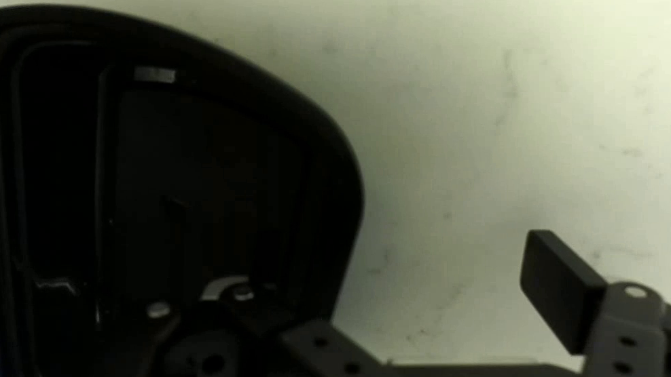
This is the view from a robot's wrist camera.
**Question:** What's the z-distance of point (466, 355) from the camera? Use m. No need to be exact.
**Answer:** 0.21 meters.

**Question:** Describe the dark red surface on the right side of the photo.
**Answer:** It's pale and off-white with faint marks, not dark red.

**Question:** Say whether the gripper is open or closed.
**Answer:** The gripper is open.

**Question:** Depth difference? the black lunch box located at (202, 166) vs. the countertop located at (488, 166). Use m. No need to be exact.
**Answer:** 0.03 meters.

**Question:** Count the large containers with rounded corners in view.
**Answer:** One

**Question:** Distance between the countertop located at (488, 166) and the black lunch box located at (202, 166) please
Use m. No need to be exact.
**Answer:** 0.12 meters.

